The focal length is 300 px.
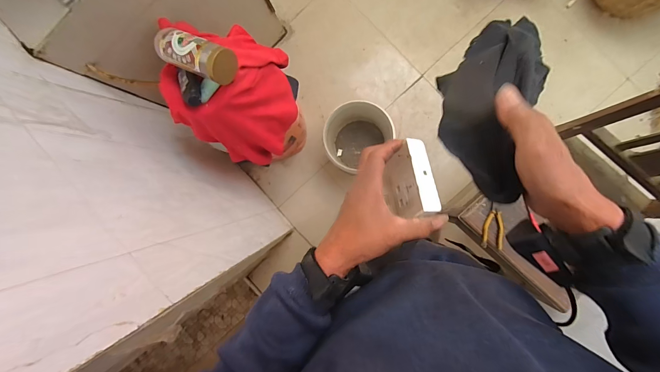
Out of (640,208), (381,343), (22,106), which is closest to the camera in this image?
(381,343)

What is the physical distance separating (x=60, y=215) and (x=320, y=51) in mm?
1247

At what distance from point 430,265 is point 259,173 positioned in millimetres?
1227

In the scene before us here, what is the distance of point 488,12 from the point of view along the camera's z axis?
1.32 meters

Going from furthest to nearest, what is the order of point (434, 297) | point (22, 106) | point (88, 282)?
point (22, 106) > point (88, 282) > point (434, 297)

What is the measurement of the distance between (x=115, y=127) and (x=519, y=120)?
3.133 feet

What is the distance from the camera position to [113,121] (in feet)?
2.79

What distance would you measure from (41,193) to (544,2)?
1796mm

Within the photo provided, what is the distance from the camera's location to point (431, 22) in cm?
137.5

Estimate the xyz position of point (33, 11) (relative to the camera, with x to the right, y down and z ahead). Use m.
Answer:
(-0.814, -0.480, 0.840)

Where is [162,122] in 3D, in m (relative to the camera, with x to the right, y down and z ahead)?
(-0.620, -0.234, 1.132)

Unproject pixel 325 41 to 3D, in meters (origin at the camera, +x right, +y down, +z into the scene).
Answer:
(-0.022, -0.691, 1.443)

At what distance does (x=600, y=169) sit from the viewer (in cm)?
86.7

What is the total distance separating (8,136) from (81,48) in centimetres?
43.9

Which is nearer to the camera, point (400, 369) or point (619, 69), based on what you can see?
point (400, 369)

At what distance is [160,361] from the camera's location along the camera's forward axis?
5.337 feet

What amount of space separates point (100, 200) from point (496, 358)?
0.64 metres

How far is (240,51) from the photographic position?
32.35 inches

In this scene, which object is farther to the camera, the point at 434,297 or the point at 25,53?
the point at 25,53

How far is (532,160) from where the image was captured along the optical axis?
25.2 centimetres

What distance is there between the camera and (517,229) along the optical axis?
0.31 m

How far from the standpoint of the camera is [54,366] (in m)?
0.34

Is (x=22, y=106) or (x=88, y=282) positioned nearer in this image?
(x=88, y=282)
